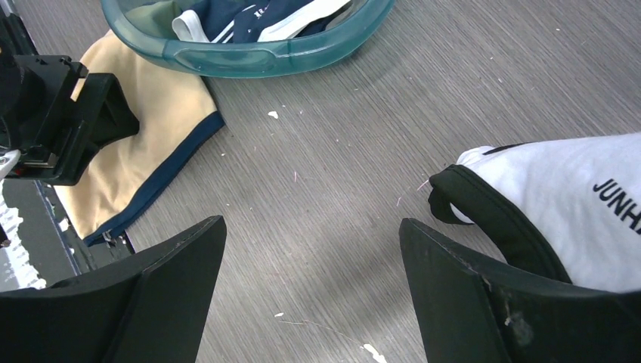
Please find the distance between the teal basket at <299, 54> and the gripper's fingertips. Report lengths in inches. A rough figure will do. roughly 5 inches
